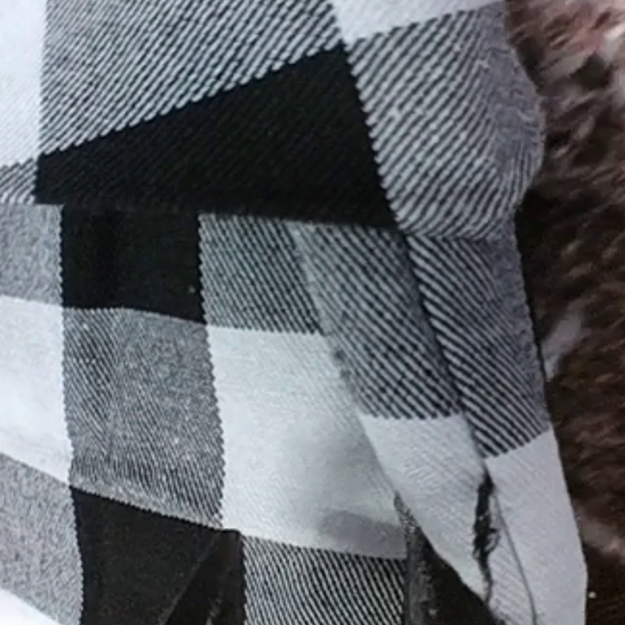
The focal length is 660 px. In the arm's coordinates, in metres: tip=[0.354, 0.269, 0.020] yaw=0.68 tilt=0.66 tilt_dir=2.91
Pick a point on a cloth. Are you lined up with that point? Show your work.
Cloth: pixel (134, 124)
Spot straight below the gripper: (343, 541)
Offset right in the picture ≈ -0.021 m
Offset up in the picture ≈ 0.066 m
Picture right, in the arm's axes = (cos(yaw), sin(yaw)) = (cos(0.68), sin(0.68)) = (0.778, 0.629)
Picture up, in the arm's axes = (-sin(yaw), cos(yaw)) = (-0.629, 0.778)
Move = offset right × picture right + offset up × picture up = -0.021 × (0.778, 0.629) + 0.066 × (-0.629, 0.778) = (-0.058, 0.038) m
Target = tip + move = (0.354, 0.269) + (-0.058, 0.038) = (0.296, 0.307) m
Length of the move = √((-0.058)² + 0.038²) = 0.069 m
Lined up (within 0.02 m)? 0.069 ≥ 0.02, so no
